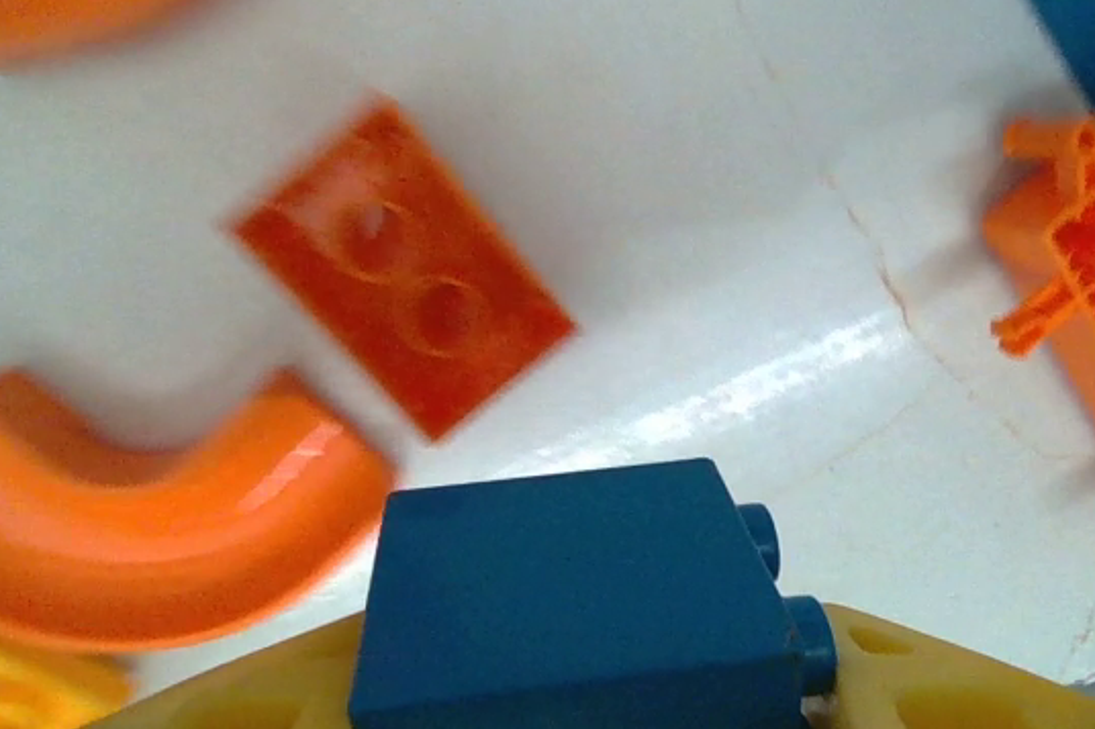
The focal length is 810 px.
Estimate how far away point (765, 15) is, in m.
0.146
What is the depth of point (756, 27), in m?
0.147
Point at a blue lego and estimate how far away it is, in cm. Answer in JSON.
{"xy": [587, 664], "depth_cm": 6.8}
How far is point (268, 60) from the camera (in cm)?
13.5
